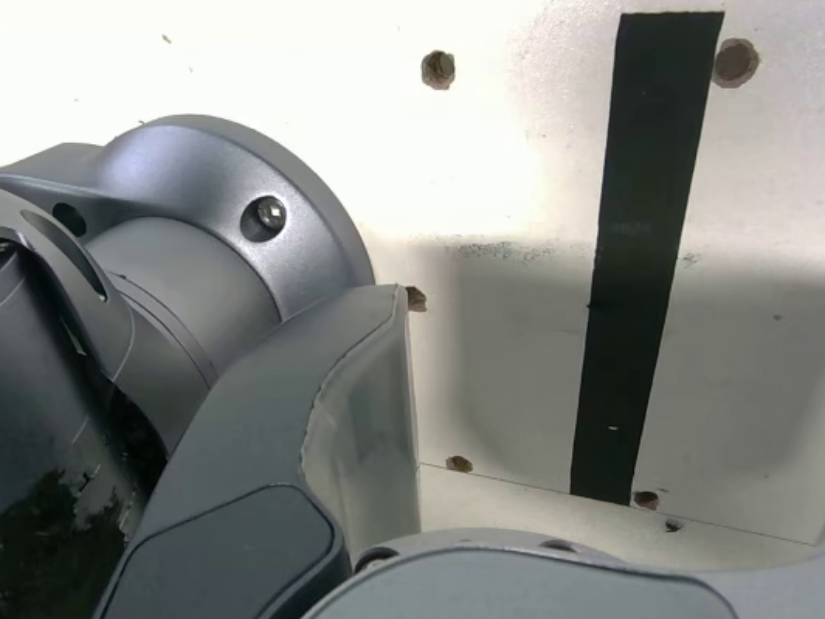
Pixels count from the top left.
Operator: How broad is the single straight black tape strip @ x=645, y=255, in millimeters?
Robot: 20
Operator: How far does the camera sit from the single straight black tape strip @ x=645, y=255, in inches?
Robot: 6.1
